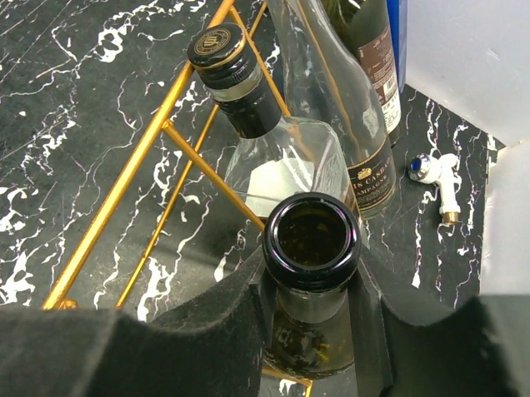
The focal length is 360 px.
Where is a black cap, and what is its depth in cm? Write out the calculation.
Location: (220, 53)
Opposite edges: (206, 30), (238, 82)
Size in pixels = √((238 - 206)² + (82 - 30)²) = 61 px
Real size ≈ 2.9 cm
Depth = focal length · real size / size in pixels = 360 · 2.9 / 61 = 17.1 cm
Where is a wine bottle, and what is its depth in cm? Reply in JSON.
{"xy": [311, 234], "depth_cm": 13.0}
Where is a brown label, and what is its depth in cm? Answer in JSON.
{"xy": [372, 174], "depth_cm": 33.7}
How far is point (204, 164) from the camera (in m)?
0.19
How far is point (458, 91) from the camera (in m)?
0.57
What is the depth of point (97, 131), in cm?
34.4
